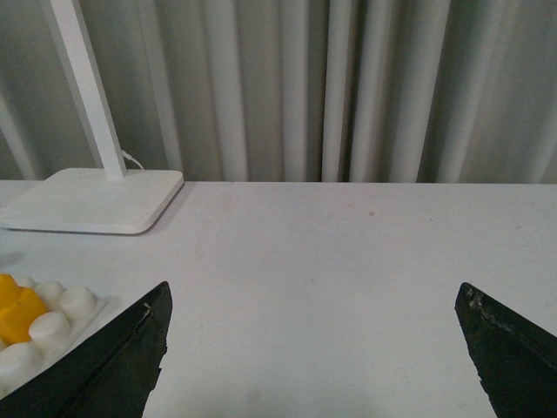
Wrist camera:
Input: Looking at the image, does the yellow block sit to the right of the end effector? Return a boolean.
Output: False
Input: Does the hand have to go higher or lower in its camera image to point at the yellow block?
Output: Down
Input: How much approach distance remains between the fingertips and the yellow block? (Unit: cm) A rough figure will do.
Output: 12 cm
